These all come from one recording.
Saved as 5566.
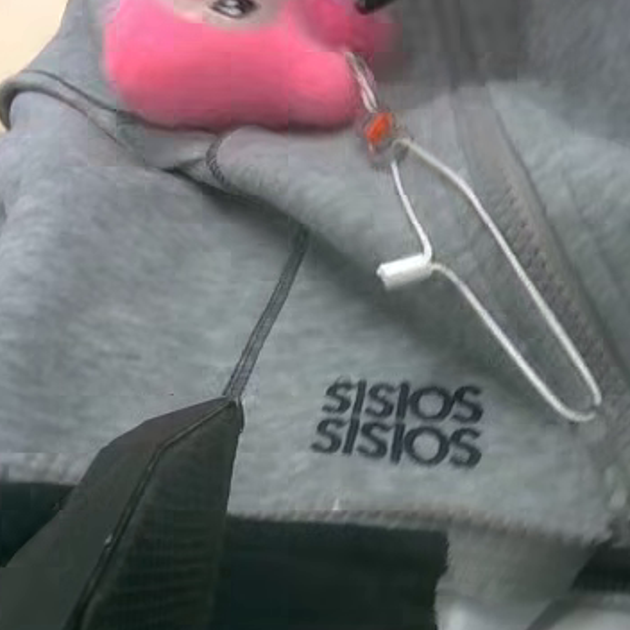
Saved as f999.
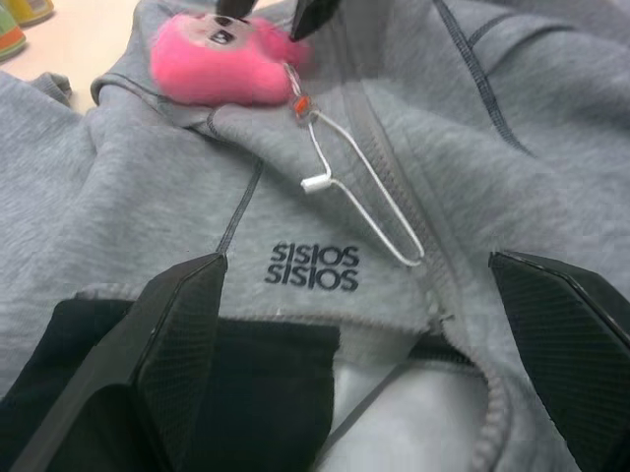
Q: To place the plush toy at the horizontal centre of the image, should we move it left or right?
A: right
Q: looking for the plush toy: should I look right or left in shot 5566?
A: left
